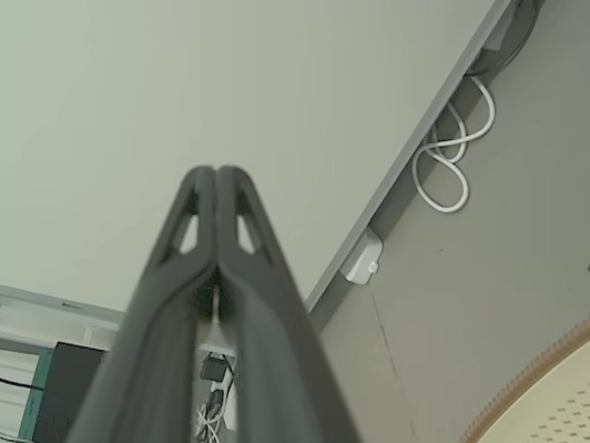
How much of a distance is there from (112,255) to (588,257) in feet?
2.23

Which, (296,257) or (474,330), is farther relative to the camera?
(296,257)

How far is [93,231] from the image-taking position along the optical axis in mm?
860

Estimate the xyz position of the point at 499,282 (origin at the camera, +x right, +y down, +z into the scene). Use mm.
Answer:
(255, 73, 732)

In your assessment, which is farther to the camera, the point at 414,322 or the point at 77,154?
the point at 414,322

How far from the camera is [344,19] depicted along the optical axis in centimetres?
69.8

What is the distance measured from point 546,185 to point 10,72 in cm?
69.8

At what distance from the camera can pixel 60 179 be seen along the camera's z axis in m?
0.79

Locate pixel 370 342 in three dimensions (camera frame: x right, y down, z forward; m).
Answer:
(0.125, 0.200, 0.971)

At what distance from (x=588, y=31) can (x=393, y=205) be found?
41.9cm

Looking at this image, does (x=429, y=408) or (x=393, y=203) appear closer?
(x=429, y=408)

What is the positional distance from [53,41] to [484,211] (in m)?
0.62

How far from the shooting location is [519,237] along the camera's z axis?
715 millimetres

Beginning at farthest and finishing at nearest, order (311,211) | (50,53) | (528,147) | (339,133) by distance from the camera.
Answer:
1. (311,211)
2. (339,133)
3. (528,147)
4. (50,53)

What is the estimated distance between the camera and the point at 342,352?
1045 mm

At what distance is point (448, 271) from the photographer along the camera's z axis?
32.50 inches

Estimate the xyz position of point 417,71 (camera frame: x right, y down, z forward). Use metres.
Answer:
(0.172, -0.212, 0.768)

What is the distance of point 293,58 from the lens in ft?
2.37

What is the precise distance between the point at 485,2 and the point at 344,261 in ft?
1.57

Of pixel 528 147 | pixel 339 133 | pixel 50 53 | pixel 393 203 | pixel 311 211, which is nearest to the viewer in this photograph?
pixel 50 53

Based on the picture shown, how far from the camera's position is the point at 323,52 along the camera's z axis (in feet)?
2.38

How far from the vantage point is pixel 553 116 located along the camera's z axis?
0.70 m

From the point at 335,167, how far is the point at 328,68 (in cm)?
16.9
